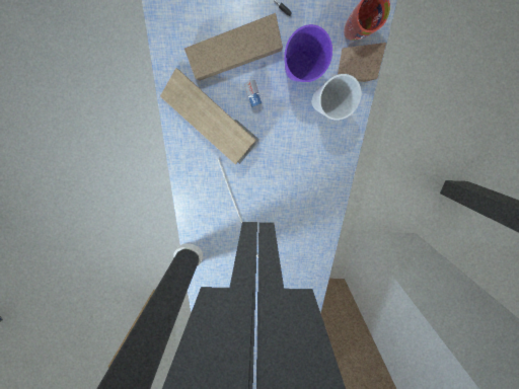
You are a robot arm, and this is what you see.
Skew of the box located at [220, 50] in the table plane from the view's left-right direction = 17°
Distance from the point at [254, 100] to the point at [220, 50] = 11.5cm
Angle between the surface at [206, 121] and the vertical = 77°
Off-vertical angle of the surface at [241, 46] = 90°
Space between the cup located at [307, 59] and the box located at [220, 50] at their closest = 1.4cm
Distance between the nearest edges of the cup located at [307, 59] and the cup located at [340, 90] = 1.4cm
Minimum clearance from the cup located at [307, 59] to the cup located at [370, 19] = 6.0cm
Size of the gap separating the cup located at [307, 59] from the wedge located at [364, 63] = 6.1cm
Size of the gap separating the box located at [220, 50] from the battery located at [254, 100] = 3.5cm
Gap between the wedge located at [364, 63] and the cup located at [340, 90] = 1.9cm
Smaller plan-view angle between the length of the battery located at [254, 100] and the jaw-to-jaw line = 71°
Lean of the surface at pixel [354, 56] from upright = 51°
